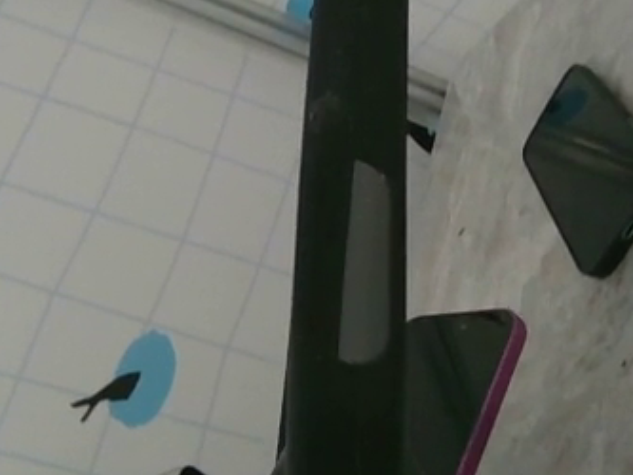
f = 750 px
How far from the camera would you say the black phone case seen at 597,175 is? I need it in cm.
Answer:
About 39.8 centimetres.
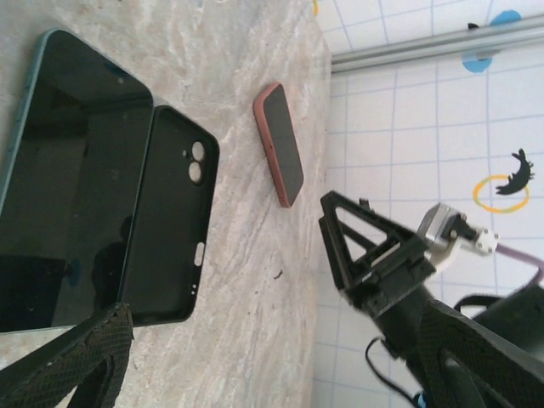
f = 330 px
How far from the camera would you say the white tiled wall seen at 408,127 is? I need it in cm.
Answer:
About 65.0 centimetres.
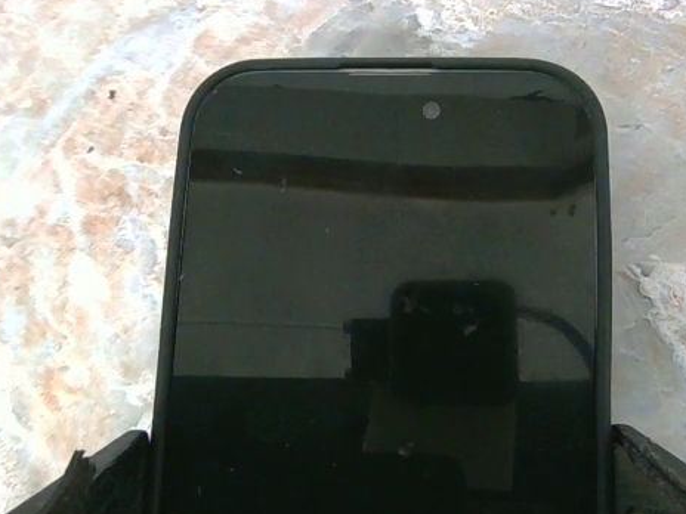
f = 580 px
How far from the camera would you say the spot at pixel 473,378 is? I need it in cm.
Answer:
About 9.0 centimetres.
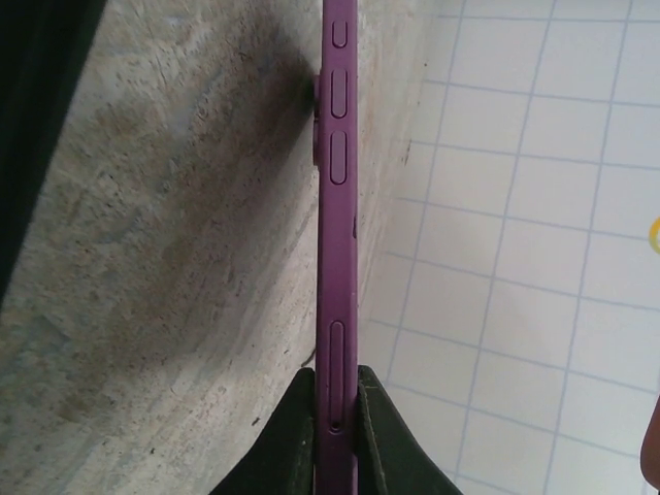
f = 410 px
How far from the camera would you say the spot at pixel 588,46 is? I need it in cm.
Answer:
About 44.3 centimetres.
